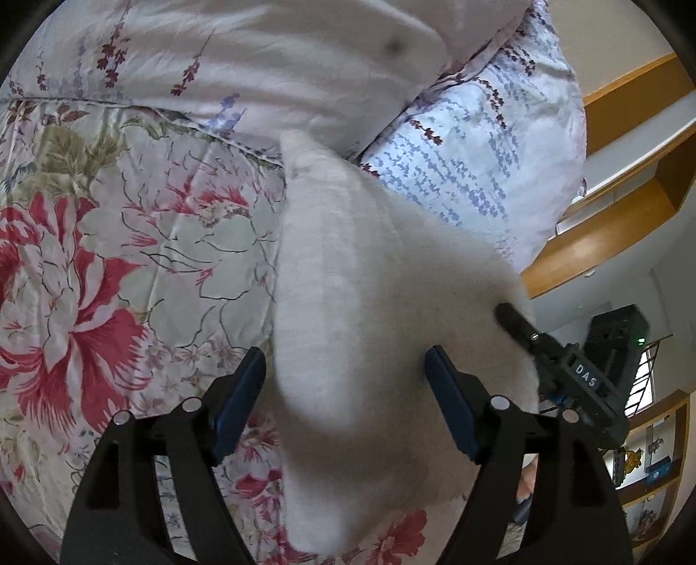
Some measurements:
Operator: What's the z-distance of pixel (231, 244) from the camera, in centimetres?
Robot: 14.3 cm
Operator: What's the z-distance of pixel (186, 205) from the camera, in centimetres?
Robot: 13.0 cm
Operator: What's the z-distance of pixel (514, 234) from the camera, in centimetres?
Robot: 31.0 cm
